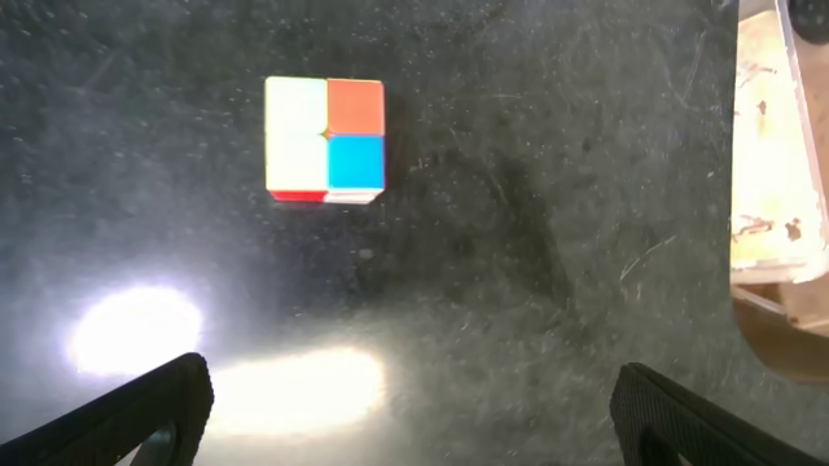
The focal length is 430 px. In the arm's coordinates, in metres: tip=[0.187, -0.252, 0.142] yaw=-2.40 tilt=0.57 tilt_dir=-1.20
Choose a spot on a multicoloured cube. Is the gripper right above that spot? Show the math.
Multicoloured cube: at (324, 137)
Going straight down, the gripper lands at: (357, 299)
Gap right in the image ≈ -0.021 m
Gap up in the image ≈ 0.076 m
Image right, in the arm's axes = (cos(yaw), sin(yaw)) = (cos(-2.40), sin(-2.40)) = (-0.737, -0.675)
Image up, in the arm's axes = (-sin(yaw), cos(yaw)) = (0.675, -0.737)
Move = gap right × image right + gap up × image up = -0.021 × (-0.737, -0.675) + 0.076 × (0.675, -0.737) = (0.067, -0.042) m
Target = tip + move = (0.187, -0.252) + (0.067, -0.042) = (0.254, -0.294) m
Distance to move = √(0.067² + (-0.042)²) = 0.079 m
Lined up (within 0.02 m)? 0.079 ≥ 0.02, so no
